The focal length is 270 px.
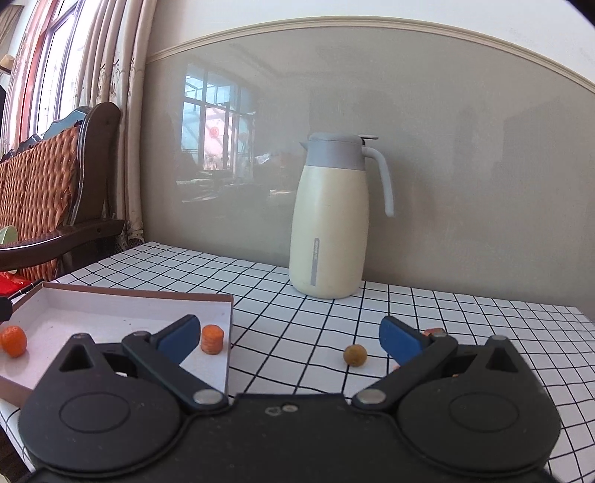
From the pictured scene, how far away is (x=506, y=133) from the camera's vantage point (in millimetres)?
397

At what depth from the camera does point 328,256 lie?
43.6cm

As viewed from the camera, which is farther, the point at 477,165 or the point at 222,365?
the point at 477,165

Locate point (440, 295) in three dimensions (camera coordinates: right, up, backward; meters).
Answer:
(0.295, -0.084, -0.487)

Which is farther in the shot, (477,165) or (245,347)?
(477,165)

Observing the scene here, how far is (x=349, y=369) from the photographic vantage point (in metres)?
0.297

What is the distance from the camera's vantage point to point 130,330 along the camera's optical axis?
32.0cm

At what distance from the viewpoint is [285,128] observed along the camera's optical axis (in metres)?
0.548

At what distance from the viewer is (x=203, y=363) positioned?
286mm

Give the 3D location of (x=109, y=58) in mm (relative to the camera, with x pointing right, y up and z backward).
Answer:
(-557, 597, -552)

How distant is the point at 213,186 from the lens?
63.7 centimetres

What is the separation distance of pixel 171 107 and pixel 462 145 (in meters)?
0.705

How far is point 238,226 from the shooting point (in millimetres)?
640

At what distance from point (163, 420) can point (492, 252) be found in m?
0.617

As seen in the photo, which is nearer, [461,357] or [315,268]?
[461,357]

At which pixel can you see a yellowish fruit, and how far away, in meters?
(355, 355), 0.294 meters

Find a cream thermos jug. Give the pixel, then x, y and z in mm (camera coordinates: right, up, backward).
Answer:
(329, 223), at (59, 45, -426)

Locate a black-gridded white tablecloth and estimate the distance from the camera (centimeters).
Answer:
(305, 308), 43.1 centimeters

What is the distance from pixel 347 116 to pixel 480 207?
326mm

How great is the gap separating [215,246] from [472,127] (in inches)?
25.57
